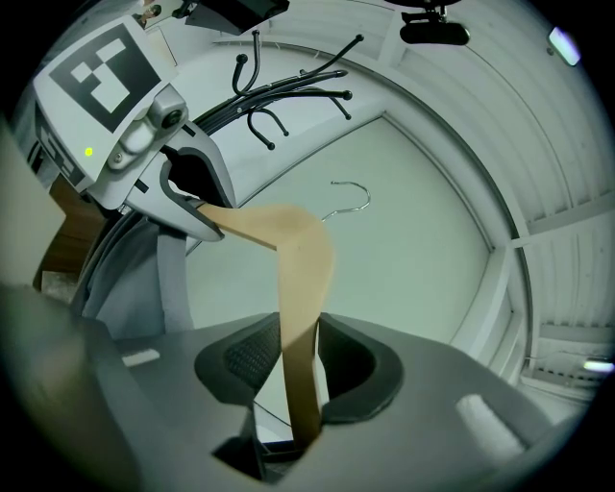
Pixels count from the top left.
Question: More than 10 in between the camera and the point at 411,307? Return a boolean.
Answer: True

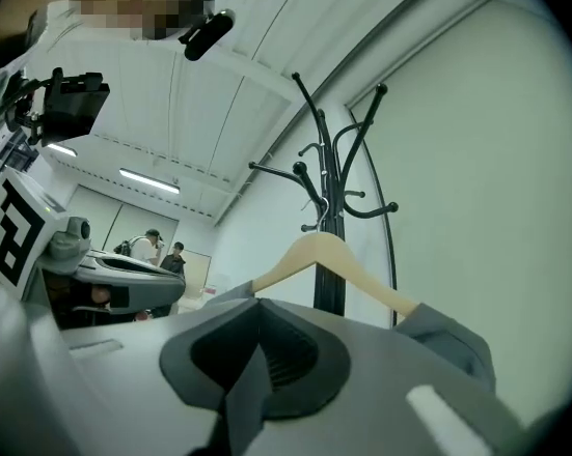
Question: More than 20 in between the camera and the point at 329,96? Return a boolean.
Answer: True

